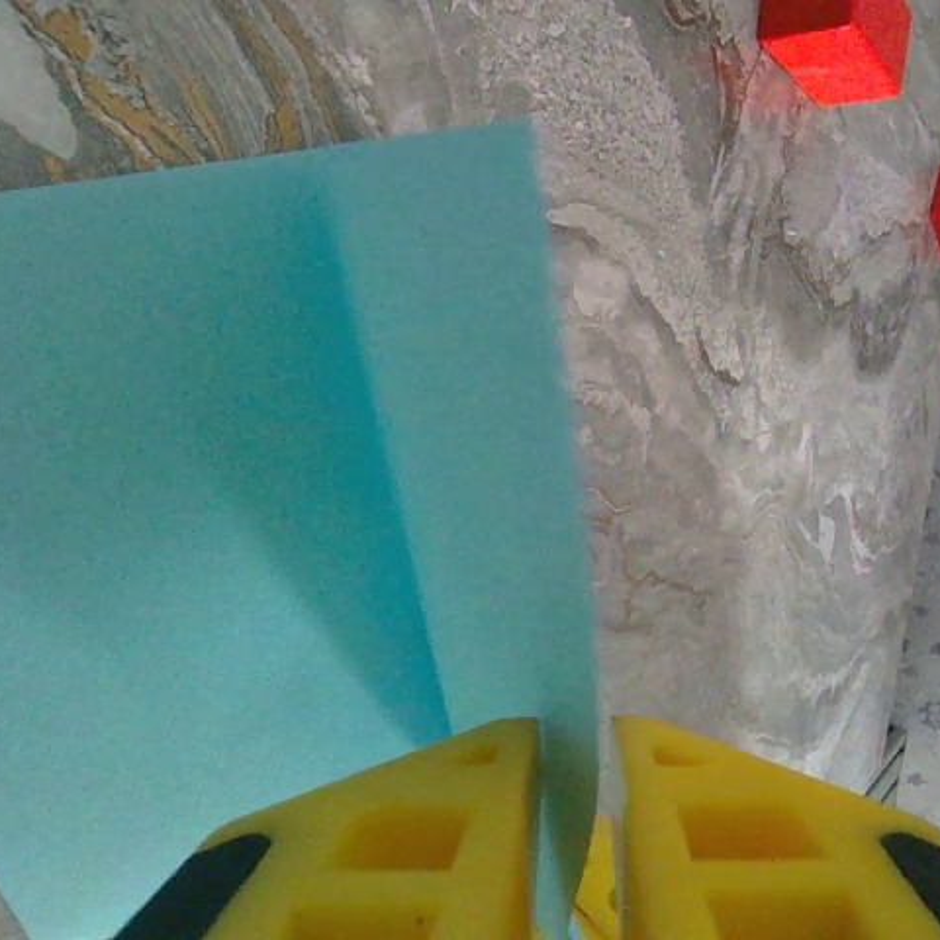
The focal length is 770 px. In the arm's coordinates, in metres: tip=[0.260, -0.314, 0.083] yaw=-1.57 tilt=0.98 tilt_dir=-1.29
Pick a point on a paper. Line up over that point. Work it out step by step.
Paper: at (253, 539)
Going straight down, the gripper lands at: (285, 641)
Offset right in the image ≈ -0.004 m
Offset up in the image ≈ 0.019 m
Image right, in the arm's axes = (cos(yaw), sin(yaw)) = (cos(-1.57), sin(-1.57)) = (0.001, -1.000)
Image up, in the arm's axes = (-sin(yaw), cos(yaw)) = (1.000, 0.001)
Move = offset right × image right + offset up × image up = -0.004 × (0.001, -1.000) + 0.019 × (1.000, 0.001) = (0.019, 0.004) m
New position = tip + move = (0.260, -0.314) + (0.019, 0.004) = (0.279, -0.310) m
Distance to move = √(0.019² + 0.004²) = 0.019 m
Already lined up (within 0.02 m)? 0.019 < 0.02, so yes
